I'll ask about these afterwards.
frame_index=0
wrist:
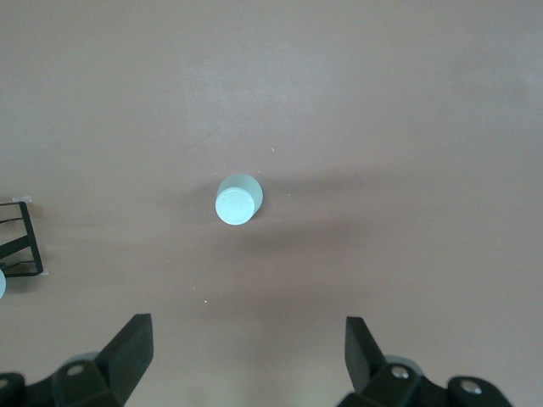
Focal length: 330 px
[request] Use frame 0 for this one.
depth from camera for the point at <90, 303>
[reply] 0.598 meters.
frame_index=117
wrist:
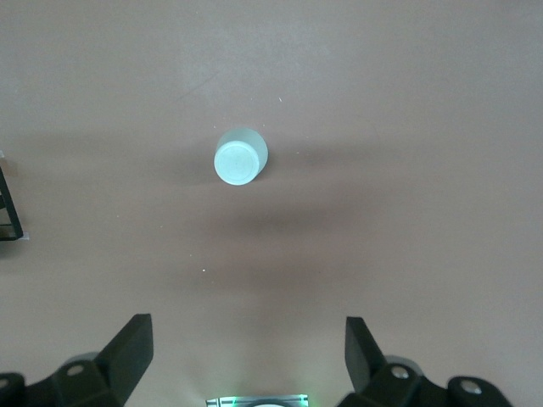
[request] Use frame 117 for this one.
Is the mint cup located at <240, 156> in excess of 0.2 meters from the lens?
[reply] Yep.
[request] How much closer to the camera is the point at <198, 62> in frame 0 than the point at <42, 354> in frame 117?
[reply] 0.093 meters.
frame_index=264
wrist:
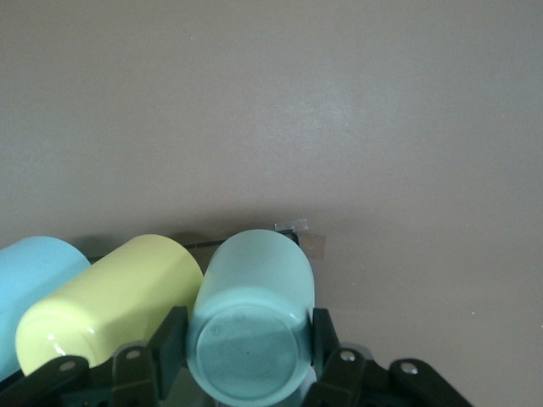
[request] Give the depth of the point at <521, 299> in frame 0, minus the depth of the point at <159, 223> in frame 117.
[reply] 0.080 meters.
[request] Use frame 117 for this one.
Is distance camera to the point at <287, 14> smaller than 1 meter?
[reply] Yep.
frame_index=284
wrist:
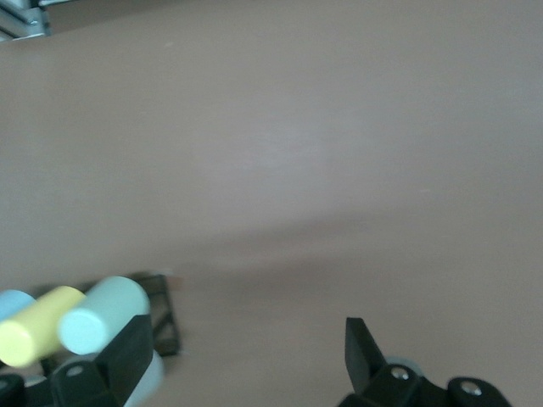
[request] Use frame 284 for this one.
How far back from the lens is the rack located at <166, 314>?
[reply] 0.514 meters.
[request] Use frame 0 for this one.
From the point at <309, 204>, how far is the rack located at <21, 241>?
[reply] 0.487 meters.
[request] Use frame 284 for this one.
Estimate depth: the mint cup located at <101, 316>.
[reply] 0.374 meters.
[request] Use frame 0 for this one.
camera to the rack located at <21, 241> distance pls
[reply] 0.544 meters.
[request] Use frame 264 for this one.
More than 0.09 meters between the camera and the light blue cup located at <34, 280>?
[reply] Yep.
